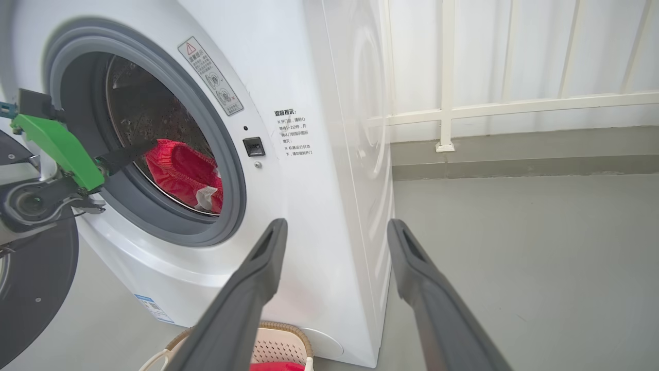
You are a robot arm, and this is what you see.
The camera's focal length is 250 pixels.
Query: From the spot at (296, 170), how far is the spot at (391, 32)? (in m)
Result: ~0.880m
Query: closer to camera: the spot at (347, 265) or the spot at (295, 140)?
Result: It looks like the spot at (295, 140) is nearer.
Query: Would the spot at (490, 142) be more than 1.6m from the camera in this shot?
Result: no
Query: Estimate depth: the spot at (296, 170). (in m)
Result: That's 0.256m.
